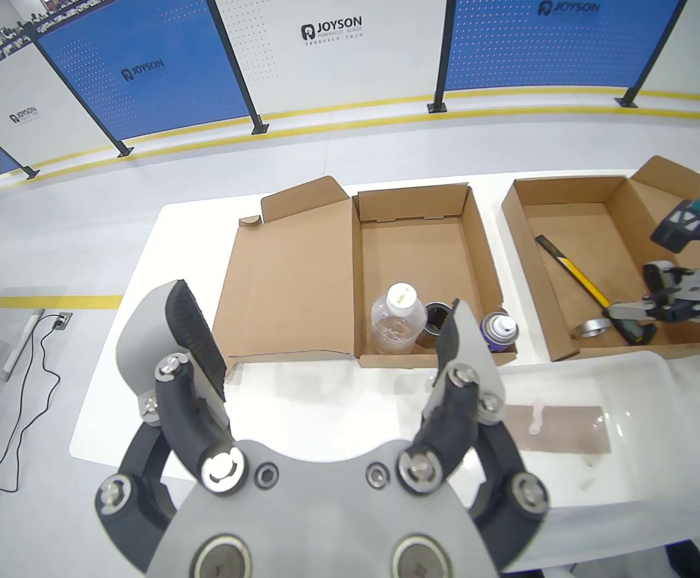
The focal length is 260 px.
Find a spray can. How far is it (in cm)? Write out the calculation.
Location: (499, 328)
Edges: (492, 312), (507, 346)
Apparent span = √((507 − 492)² + (346 − 312)²) = 37 px
Real span ≈ 4.5 cm
Distance from the camera = focal length × real span / apparent span = 260 × 4.5 / 37 = 31.6 cm
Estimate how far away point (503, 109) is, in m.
1.89
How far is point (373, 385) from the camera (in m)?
0.41
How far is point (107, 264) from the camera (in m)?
1.73
